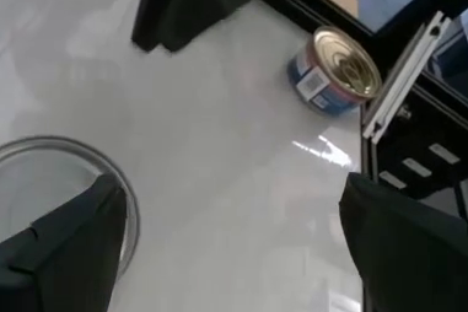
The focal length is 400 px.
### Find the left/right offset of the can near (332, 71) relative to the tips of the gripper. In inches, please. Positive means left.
-4.5

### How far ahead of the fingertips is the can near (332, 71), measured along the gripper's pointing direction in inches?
10.3

